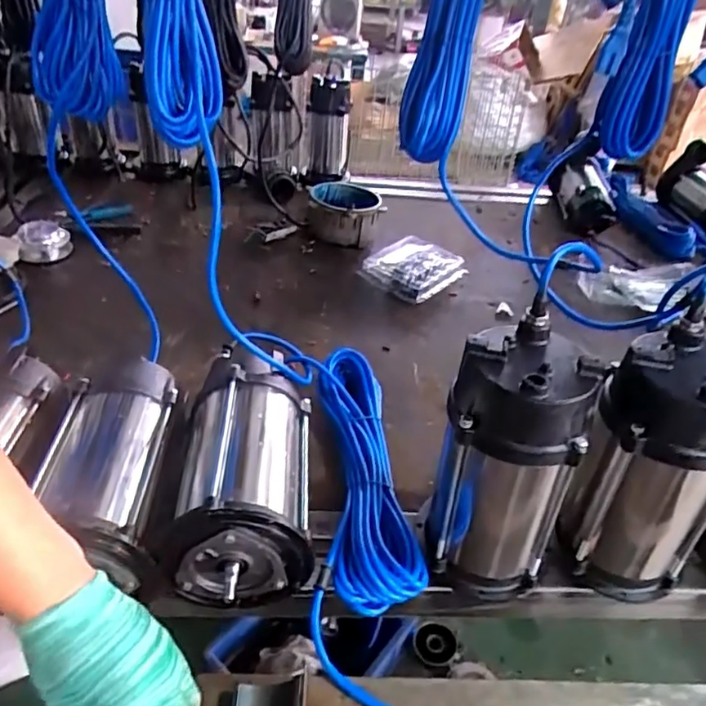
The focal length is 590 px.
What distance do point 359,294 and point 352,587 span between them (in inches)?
22.43

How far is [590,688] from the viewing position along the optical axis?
1.760 feet

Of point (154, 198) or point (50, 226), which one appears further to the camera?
point (154, 198)

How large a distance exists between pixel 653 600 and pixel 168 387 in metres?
0.560

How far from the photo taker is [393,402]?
83.5cm

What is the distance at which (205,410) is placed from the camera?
648 mm

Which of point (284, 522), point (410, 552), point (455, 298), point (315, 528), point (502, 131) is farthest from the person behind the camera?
point (502, 131)

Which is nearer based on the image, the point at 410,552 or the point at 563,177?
the point at 410,552

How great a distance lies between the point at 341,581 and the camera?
22.65 inches

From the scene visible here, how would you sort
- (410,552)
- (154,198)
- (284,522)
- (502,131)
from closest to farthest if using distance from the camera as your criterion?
(284,522)
(410,552)
(154,198)
(502,131)

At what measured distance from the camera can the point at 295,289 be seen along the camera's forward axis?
102.4 centimetres

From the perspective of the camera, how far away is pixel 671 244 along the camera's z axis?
48.18 inches

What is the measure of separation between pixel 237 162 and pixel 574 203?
28.53 inches

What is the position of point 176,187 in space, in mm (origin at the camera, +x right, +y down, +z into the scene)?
(-395, -370, 1317)

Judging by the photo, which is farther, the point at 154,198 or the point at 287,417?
the point at 154,198

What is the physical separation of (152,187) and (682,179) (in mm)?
1201

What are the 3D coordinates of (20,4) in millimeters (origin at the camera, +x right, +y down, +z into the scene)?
(-472, -495, 836)

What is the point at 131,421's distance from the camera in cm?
62.7

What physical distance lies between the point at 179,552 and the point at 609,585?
426 millimetres

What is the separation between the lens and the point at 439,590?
600mm

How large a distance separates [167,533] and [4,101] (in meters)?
1.067

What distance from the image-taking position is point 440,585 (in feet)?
1.960

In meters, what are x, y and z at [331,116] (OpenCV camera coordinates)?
(-0.045, -0.495, 1.232)
